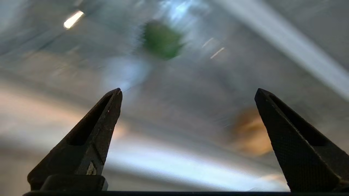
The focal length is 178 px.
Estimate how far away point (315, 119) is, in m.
0.272
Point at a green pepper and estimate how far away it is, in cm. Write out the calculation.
Pixel: (161, 40)
Endpoints: (142, 30), (180, 51)
Span in pixels = √((180 - 142)² + (51 - 30)²) = 43 px
Physical span ≈ 4.1 cm
Depth = focal length × physical span / span in pixels = 178 × 4.1 / 43 = 17.0 cm
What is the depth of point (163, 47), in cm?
17.2
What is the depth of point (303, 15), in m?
0.158
